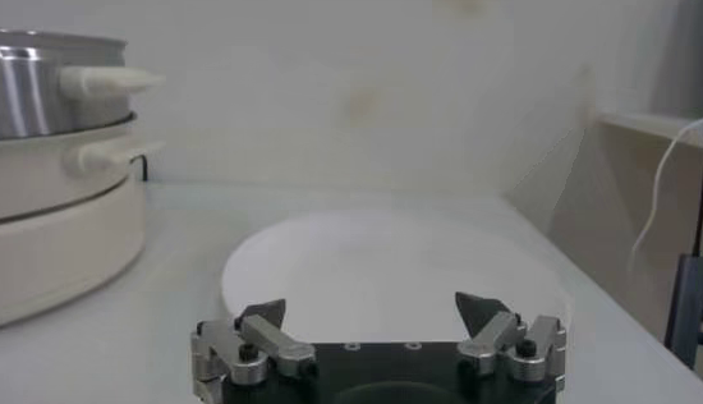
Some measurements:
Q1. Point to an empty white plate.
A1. (x=401, y=265)

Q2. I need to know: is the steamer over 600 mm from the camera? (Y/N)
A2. N

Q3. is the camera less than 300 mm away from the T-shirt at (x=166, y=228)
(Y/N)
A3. The camera can't see the T-shirt from here.

